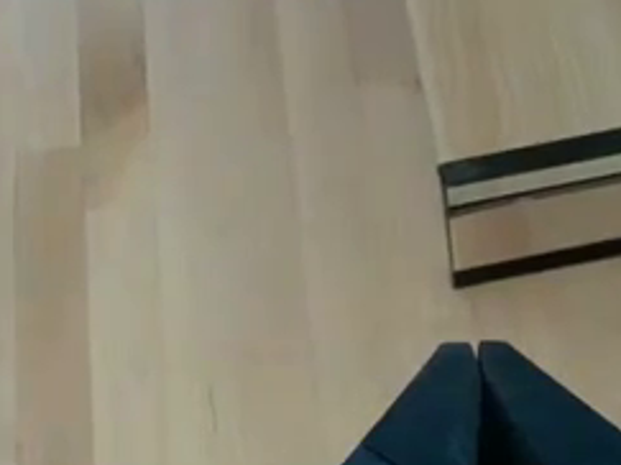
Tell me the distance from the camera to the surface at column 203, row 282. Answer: approximately 0.532 meters
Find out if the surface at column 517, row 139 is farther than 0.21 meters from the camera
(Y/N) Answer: Y
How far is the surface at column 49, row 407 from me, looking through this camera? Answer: approximately 0.526 meters
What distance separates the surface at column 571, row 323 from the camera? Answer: approximately 0.484 meters
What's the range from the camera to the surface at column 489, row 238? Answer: approximately 0.508 meters
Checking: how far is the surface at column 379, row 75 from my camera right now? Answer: approximately 0.553 meters
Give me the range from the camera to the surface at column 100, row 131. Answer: approximately 0.576 meters
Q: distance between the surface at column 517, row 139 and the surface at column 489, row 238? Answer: approximately 0.149 meters
